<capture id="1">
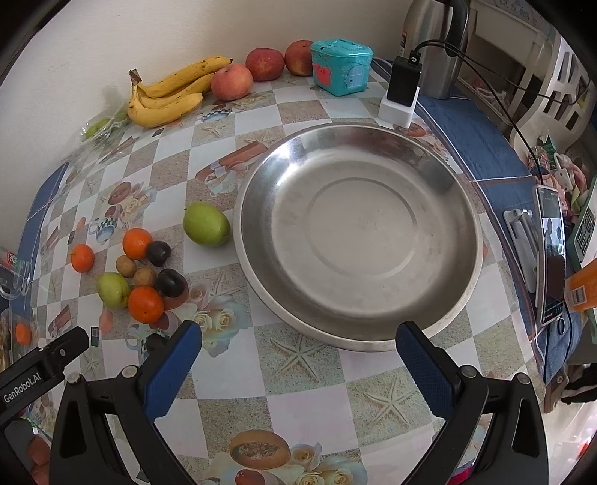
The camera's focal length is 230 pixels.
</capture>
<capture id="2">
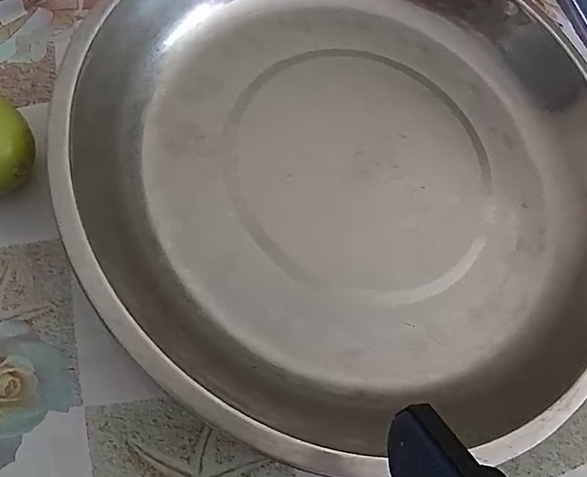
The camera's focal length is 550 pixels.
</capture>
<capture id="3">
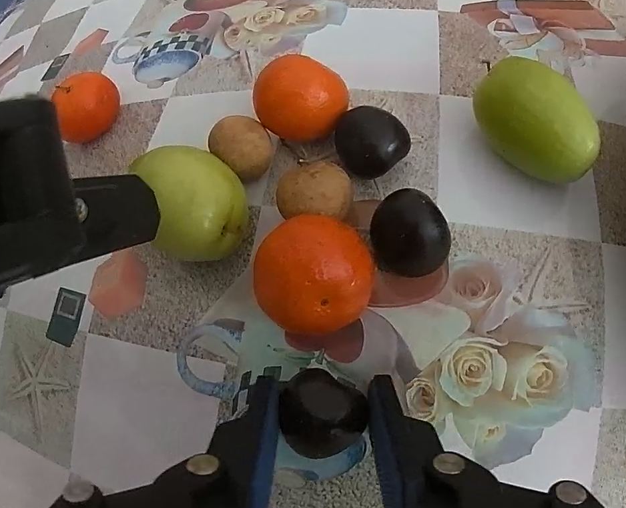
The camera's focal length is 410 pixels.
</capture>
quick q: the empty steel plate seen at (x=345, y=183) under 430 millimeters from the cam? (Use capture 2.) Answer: Yes
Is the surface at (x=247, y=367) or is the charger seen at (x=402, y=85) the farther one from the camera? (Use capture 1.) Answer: The charger seen at (x=402, y=85) lies farther out.
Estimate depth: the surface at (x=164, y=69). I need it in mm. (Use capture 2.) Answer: Maybe 207 millimeters.
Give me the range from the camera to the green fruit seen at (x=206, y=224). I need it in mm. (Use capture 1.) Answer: It's about 189 millimeters away.
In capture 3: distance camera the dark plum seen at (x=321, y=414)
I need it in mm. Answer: About 107 millimeters.
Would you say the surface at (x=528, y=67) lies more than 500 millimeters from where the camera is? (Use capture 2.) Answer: No
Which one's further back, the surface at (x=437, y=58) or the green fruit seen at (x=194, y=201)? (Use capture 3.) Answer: The farther one is the surface at (x=437, y=58).
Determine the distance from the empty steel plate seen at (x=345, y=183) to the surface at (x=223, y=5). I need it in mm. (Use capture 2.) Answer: ~94 millimeters
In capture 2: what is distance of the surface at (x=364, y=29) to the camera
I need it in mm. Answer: The surface at (x=364, y=29) sits about 238 millimeters away.
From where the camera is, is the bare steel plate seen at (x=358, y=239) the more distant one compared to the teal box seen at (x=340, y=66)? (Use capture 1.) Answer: No
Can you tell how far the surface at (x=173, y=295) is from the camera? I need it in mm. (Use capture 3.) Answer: Its depth is about 149 millimeters.
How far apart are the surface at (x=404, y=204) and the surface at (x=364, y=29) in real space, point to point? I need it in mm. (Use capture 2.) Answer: Somewhere around 87 millimeters.
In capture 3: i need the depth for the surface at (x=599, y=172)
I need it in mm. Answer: Roughly 135 millimeters.
